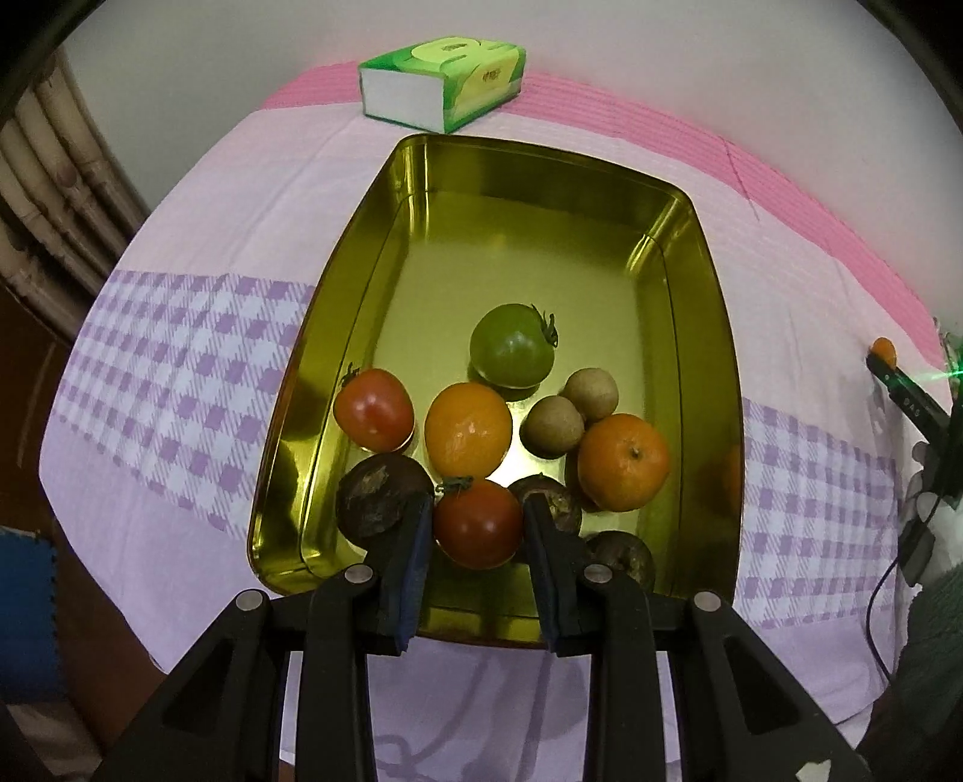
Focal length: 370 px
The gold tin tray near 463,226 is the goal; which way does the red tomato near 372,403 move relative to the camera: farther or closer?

farther

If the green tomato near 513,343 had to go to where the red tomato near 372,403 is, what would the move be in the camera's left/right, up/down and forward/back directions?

left: 5.5 cm, down: 2.4 cm and back: 0.9 cm

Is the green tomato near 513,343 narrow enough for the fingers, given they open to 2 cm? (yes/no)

no

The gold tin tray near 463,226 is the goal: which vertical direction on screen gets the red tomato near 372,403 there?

up

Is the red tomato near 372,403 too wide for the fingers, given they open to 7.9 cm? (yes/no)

no

